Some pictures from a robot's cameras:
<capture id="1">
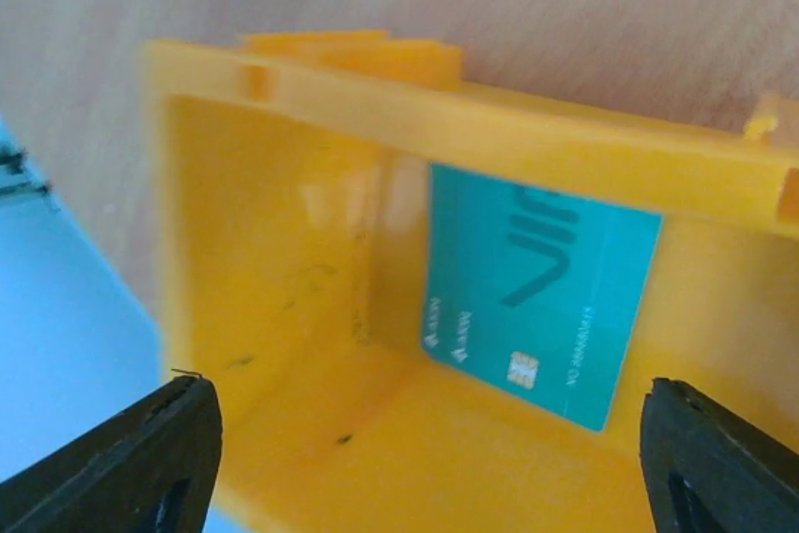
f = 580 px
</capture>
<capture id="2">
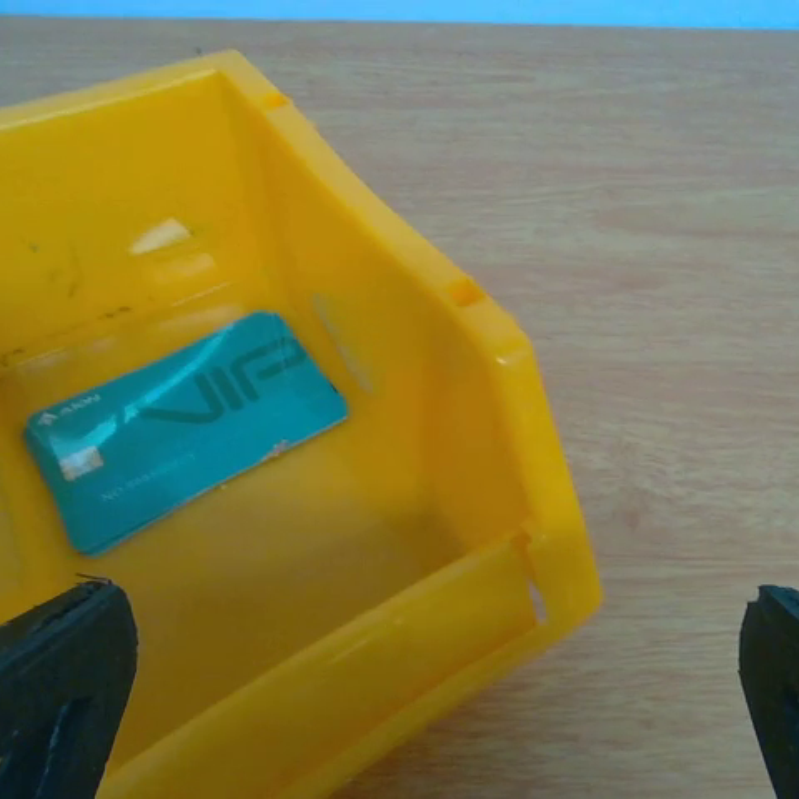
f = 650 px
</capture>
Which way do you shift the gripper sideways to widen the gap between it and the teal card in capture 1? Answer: Left.
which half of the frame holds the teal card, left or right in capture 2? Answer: Left.
